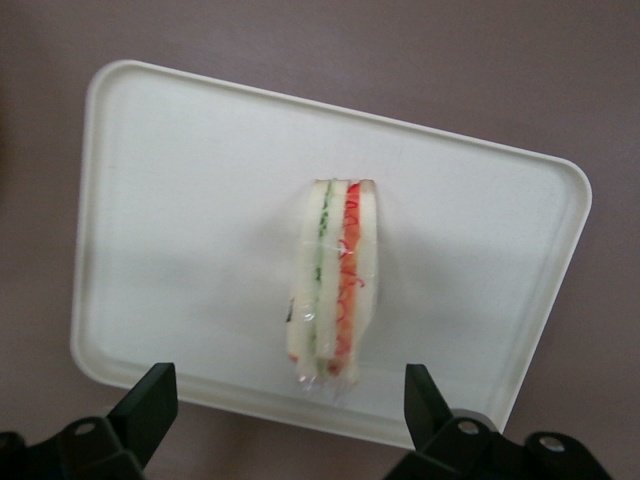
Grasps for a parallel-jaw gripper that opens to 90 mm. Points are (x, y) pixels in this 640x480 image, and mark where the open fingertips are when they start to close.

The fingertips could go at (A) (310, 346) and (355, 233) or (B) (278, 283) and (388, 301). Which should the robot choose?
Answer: B

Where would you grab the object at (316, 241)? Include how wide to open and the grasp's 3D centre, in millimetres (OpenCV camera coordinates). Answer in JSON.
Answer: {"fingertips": [[280, 274], [390, 289]], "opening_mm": 77, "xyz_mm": [9, 26, 269]}

